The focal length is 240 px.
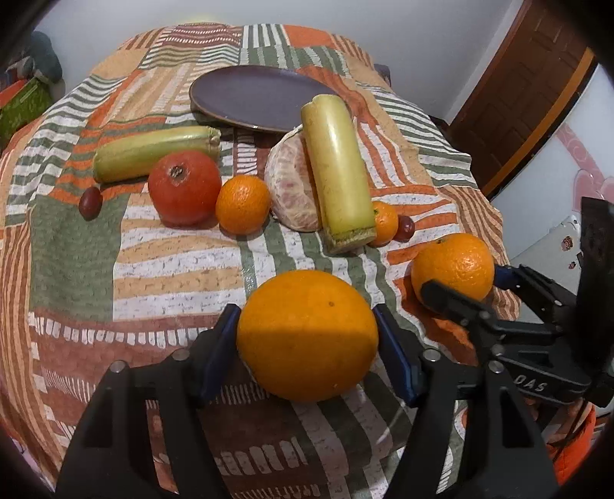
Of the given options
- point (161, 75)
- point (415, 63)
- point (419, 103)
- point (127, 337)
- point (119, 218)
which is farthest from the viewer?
point (419, 103)

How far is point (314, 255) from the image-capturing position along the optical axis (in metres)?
0.152

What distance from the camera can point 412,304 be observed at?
15.8 cm

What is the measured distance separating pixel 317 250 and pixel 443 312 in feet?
0.296

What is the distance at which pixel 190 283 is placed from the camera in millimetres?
117

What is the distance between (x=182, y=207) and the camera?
0.122m

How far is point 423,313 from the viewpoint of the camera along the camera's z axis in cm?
15.4

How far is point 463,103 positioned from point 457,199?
2111 mm

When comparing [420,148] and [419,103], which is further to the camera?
[419,103]

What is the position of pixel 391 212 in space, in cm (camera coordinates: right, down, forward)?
(6.3, -2.6, 16.9)

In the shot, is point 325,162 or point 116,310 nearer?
point 116,310

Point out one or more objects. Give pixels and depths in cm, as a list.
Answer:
- pale green stalk [338, 172]: 14.2 cm
- purple plate [248, 95]: 23.4 cm
- cloth-covered table [173, 268]: 11.9 cm

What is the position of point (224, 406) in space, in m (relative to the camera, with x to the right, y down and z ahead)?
(-0.037, 0.072, 0.084)

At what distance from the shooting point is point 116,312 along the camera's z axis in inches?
3.80

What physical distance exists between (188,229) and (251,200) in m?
0.047

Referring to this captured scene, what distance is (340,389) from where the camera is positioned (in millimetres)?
83

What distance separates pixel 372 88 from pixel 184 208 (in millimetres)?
411

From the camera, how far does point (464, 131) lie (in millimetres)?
1557
